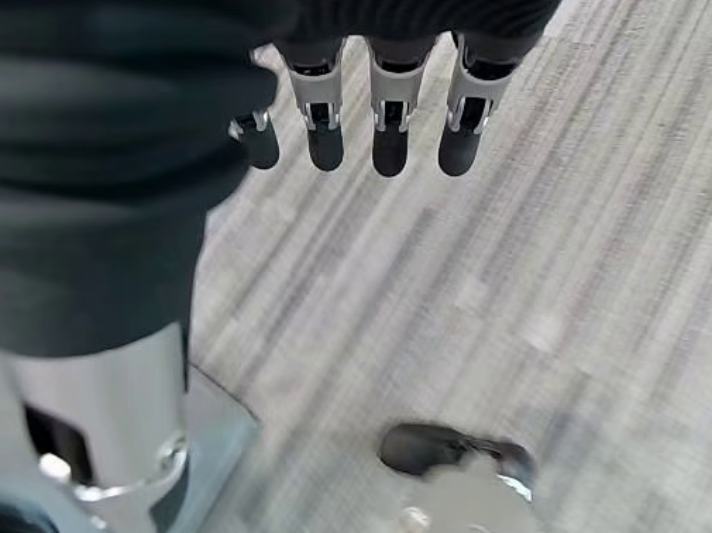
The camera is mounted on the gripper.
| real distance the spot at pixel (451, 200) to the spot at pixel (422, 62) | 0.51 metres |
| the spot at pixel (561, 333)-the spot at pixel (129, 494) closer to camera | The spot at pixel (129, 494) |
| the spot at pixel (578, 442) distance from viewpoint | 0.52 metres |
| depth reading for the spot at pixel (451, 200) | 0.64 metres |
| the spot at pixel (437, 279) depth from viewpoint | 0.62 metres |
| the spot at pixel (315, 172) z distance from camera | 0.73 metres |
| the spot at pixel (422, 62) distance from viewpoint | 0.15 metres |
